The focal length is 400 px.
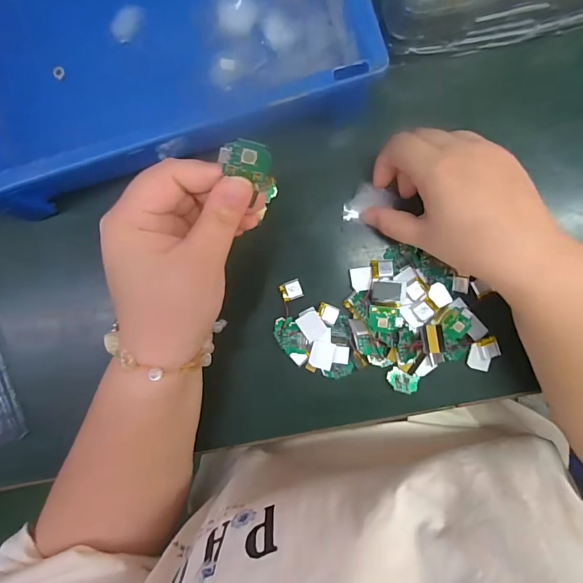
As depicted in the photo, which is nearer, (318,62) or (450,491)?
(450,491)

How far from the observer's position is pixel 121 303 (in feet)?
0.706

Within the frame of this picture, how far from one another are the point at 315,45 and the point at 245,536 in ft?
1.091

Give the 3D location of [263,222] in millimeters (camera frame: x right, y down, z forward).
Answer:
(-23, -57, 329)

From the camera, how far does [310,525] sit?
0.206m

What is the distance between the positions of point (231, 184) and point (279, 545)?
18.2 cm

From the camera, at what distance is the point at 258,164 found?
0.665 ft

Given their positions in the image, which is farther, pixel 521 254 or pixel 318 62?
pixel 318 62

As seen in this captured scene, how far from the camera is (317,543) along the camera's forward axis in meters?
0.194

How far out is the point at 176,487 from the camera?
0.934 ft

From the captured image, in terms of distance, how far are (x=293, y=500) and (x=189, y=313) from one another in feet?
0.404

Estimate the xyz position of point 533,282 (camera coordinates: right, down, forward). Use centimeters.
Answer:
(14.6, -0.6, 23.9)

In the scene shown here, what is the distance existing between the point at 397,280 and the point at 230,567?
0.707 feet

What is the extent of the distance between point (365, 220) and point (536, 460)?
0.200 meters

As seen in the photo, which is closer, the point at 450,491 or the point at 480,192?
the point at 450,491

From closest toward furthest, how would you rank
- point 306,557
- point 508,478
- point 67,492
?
point 306,557
point 508,478
point 67,492

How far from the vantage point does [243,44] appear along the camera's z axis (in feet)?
0.994

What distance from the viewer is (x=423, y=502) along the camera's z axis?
0.216 metres

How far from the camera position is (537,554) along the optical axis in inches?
7.15

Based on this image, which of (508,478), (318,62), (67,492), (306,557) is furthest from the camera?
(318,62)

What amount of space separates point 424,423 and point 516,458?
9.0cm

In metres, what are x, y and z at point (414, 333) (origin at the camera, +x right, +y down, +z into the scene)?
(0.097, 0.033, 0.313)

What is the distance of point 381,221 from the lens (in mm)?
299
